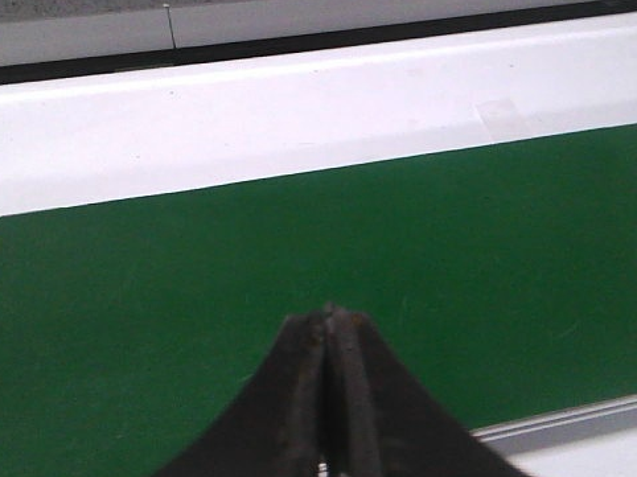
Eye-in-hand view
What's the depth of the point at [557, 338] in this frame?

31.0 centimetres.

What's the depth of the point at [579, 57] in this frame?

51.5 centimetres.

What's the depth of the point at [275, 127] in this frame?

46.2 centimetres.

What's the depth of the point at [479, 38] in this frame?

52.1 centimetres.

What's the depth of the point at [149, 90] in this frame?

47.4 centimetres.

What's the depth of the point at [296, 243] in this frame?

33.3 centimetres.

For the log: distance between the point at [275, 127] and the point at [479, 38]?

18.9 centimetres.

I want to know how far the point at [86, 308] is from the camera.

30.9 centimetres.

